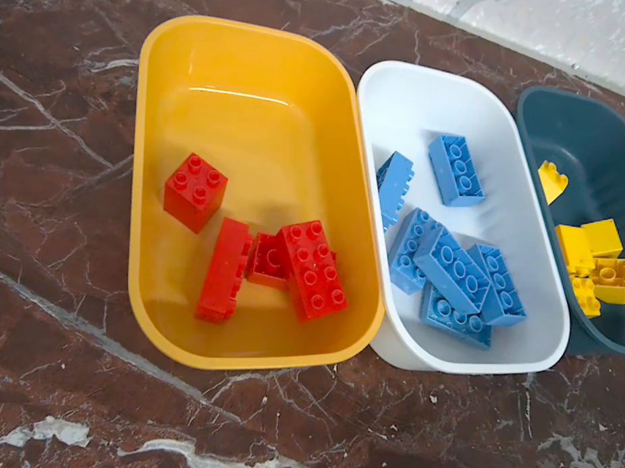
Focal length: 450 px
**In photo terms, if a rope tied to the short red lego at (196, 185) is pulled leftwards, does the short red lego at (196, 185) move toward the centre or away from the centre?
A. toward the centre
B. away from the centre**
B

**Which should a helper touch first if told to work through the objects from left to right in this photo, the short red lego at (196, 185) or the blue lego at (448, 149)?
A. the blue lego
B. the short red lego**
B

